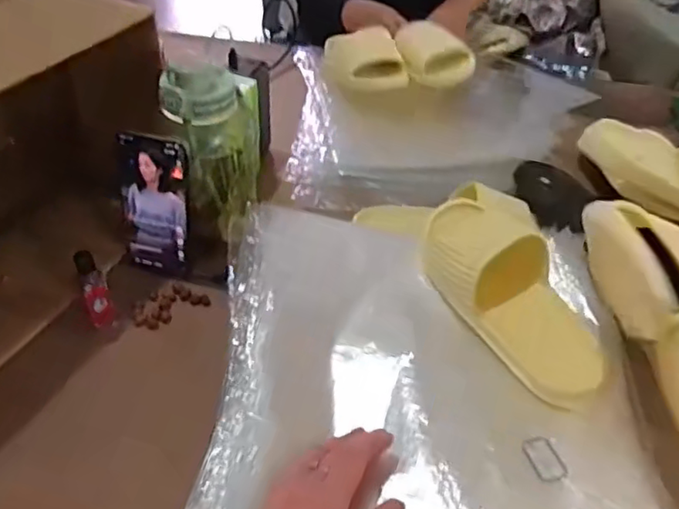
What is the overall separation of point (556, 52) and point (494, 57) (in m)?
0.18

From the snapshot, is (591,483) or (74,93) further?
(74,93)

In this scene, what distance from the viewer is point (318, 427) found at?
516 millimetres

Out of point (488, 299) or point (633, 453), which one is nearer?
point (633, 453)

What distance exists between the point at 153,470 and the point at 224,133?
13.12 inches

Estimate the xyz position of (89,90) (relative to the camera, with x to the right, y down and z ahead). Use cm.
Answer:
(-25.7, -16.8, 63.8)

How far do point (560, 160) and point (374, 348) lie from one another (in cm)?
52.6

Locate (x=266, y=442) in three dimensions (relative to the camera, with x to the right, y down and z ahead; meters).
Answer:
(-0.059, 0.152, 0.502)

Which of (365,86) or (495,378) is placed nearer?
(495,378)

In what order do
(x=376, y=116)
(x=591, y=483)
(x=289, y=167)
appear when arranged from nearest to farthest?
(x=591, y=483) < (x=289, y=167) < (x=376, y=116)

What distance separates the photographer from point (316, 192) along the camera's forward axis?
2.618 feet

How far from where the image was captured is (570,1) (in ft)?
3.94

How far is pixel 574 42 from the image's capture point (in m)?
1.20

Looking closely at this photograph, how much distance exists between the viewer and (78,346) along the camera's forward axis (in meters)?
0.64

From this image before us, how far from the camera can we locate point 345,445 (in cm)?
48.5

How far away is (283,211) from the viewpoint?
2.056 feet

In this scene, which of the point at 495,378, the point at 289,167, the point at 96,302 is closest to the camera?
the point at 495,378

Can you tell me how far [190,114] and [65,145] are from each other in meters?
0.21

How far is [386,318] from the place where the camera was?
0.58 m

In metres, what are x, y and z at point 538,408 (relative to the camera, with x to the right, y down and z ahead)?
(0.169, 0.131, 0.528)

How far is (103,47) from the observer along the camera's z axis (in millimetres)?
575

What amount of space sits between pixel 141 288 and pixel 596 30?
3.305 ft

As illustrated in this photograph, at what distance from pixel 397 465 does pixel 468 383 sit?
0.326 feet
